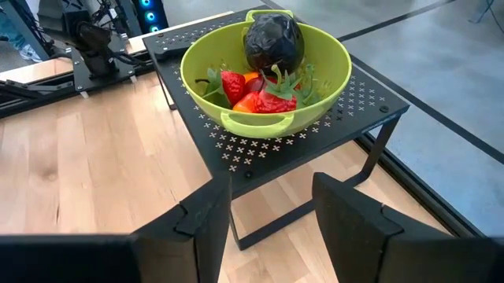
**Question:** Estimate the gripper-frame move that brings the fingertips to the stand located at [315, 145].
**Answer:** right by 5.3 cm / down by 3.9 cm / forward by 14.1 cm

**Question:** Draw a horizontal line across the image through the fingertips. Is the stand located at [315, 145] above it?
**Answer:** yes

